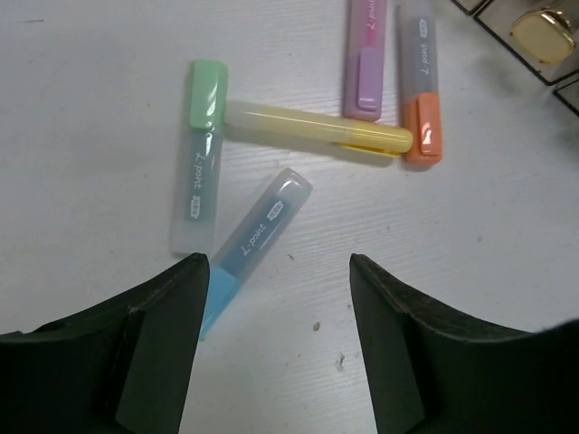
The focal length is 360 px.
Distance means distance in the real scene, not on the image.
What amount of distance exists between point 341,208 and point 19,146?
0.197 meters

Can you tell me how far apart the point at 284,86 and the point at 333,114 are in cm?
3.7

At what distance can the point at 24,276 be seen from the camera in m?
0.200

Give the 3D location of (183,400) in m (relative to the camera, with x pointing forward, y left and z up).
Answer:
(0.117, 0.036, -0.059)

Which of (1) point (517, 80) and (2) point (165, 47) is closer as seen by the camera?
(2) point (165, 47)

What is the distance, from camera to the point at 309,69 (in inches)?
9.26

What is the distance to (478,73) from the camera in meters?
0.255

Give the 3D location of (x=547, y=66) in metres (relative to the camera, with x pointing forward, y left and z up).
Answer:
(0.251, -0.183, 0.112)

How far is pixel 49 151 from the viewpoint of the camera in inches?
8.16

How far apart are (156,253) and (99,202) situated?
45 millimetres

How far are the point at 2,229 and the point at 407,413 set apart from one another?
0.230 metres

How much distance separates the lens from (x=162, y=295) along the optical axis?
0.099 meters

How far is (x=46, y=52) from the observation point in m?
0.212

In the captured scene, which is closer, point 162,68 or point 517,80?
point 162,68

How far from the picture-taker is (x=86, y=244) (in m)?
0.206

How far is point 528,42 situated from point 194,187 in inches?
9.32

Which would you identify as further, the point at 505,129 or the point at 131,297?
the point at 505,129

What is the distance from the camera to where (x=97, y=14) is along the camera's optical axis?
0.218 meters

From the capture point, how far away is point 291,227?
0.742 feet

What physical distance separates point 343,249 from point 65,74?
0.663 ft

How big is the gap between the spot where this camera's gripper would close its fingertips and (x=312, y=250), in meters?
0.080

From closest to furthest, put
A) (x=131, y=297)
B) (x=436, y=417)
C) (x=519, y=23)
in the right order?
1. (x=436, y=417)
2. (x=131, y=297)
3. (x=519, y=23)

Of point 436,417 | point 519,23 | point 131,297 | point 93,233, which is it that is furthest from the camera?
point 519,23

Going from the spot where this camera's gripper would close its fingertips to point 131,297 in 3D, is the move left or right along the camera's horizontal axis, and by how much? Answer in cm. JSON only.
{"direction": "left", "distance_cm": 3.8}

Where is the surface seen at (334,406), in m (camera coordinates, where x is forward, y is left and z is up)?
(0.222, -0.027, -0.116)

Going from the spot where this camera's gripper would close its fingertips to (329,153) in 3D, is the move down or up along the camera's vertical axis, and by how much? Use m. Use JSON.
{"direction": "up", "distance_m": 0.062}

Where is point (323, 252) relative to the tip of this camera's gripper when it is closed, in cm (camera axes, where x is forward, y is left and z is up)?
(7.8, -2.6, -0.3)
